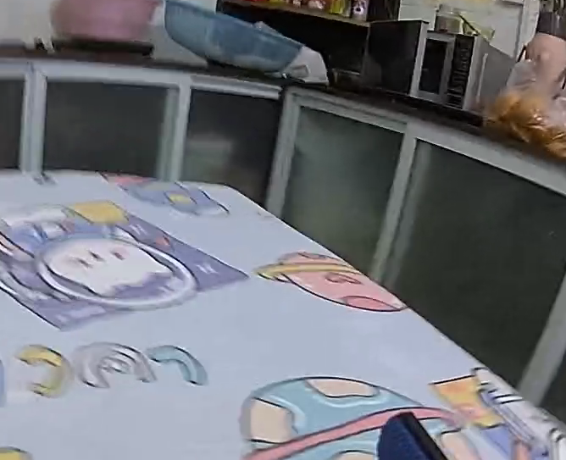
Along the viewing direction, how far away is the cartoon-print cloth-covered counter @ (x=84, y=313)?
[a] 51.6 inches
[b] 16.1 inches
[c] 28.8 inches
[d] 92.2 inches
[b] 16.1 inches
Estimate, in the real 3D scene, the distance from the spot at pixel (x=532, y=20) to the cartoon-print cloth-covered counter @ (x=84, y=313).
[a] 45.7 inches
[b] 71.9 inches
[b] 71.9 inches
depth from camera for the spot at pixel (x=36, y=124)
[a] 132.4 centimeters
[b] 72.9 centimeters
[a] 132.4 centimeters
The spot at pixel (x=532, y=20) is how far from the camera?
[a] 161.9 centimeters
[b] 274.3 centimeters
[a] 161.9 centimeters
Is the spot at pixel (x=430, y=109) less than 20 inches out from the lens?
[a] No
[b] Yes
[a] No
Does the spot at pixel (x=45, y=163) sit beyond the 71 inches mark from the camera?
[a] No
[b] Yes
[a] No
